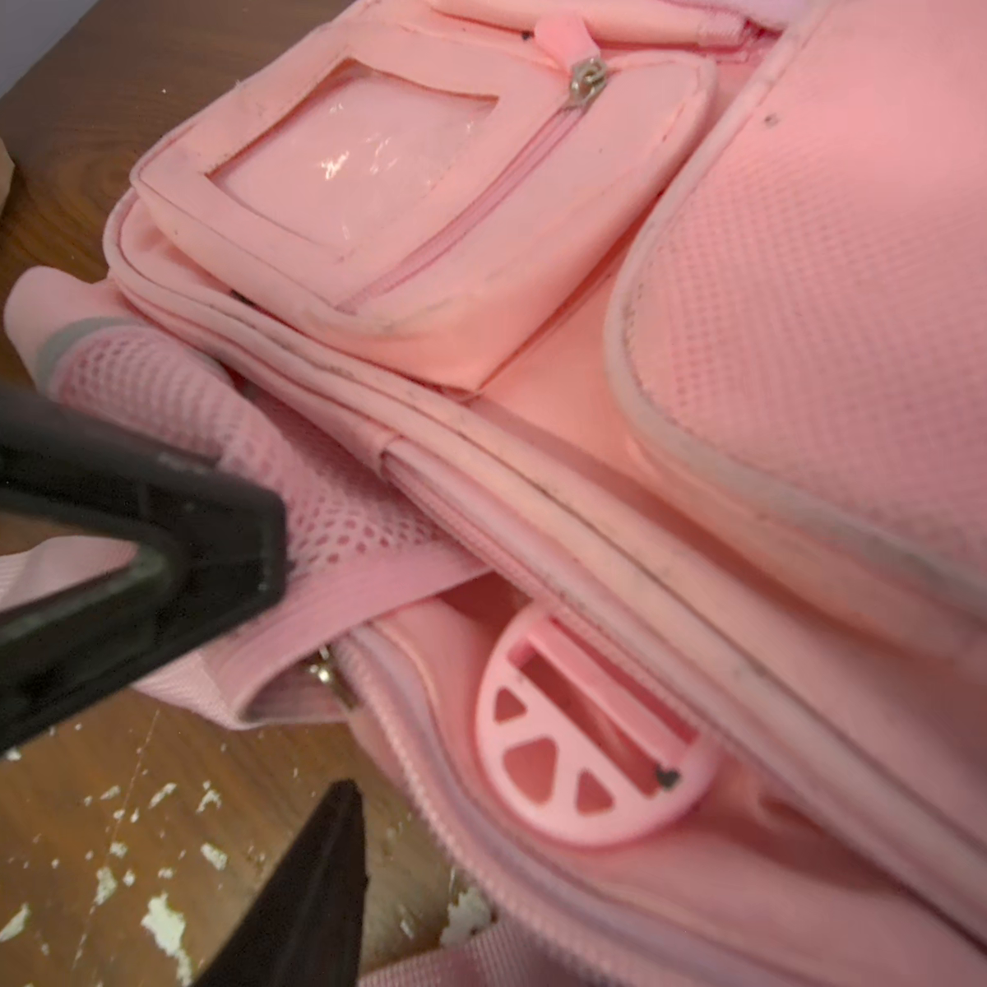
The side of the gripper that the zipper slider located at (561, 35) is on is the right.
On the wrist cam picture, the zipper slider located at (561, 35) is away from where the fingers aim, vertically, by 130 mm up.
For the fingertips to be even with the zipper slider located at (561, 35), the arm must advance 150 mm.
